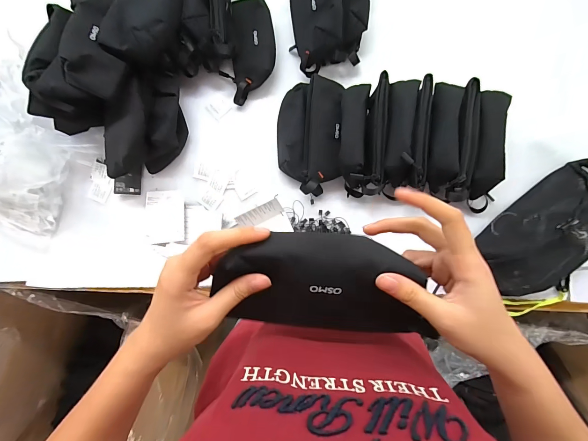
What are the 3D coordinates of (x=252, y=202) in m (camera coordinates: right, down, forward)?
(-0.084, -0.036, 0.584)

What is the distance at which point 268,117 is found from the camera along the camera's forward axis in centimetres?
60.4

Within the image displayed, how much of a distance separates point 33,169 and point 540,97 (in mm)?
1039

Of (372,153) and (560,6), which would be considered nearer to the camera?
(372,153)

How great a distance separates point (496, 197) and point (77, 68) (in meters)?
0.765

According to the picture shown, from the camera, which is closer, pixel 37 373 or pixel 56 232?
pixel 56 232

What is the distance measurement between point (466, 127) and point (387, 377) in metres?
0.432

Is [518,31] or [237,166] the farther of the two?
[518,31]

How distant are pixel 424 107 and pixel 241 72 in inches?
14.04

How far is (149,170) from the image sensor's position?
1.919 ft

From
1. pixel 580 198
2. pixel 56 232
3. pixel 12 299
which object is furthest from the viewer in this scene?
pixel 12 299

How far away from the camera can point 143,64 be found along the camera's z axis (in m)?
0.510

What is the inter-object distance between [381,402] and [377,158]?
39.2 cm

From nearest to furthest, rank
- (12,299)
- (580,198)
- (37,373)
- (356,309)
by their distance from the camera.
(356,309) → (580,198) → (12,299) → (37,373)

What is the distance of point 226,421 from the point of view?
0.184 meters

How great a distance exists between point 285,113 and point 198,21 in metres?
0.224

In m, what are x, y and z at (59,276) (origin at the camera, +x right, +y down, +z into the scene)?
(-0.507, 0.122, 0.620)

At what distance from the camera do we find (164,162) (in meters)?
0.582

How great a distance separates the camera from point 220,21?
1.740ft

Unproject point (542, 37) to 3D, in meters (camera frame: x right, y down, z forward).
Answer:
(0.548, -0.403, 0.632)

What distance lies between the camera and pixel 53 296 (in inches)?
30.49

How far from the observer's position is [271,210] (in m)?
0.560

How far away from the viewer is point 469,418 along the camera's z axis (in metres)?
0.199
